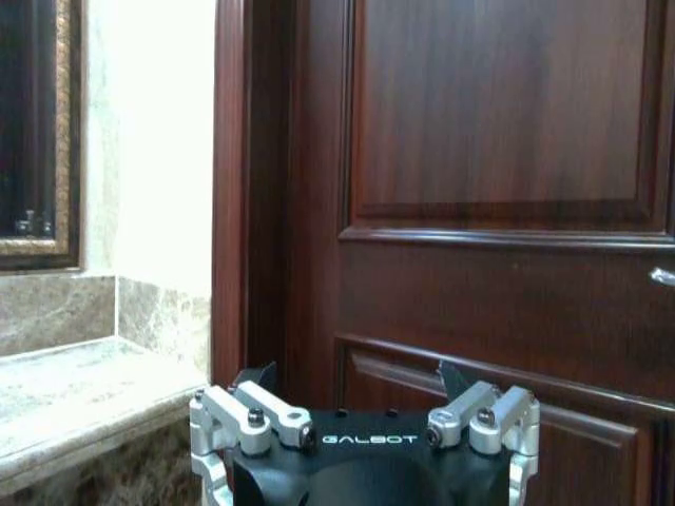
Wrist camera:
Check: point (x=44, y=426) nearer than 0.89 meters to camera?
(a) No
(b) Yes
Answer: b
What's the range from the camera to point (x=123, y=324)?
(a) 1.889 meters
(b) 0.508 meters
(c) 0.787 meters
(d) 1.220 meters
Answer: c
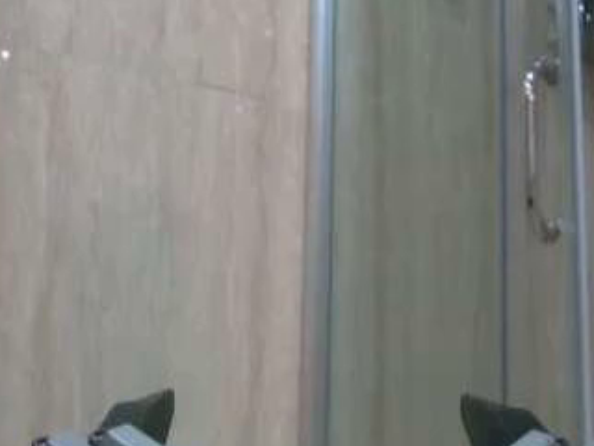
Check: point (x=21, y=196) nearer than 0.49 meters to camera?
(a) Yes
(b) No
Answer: b
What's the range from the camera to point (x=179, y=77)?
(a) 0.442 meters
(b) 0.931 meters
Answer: b
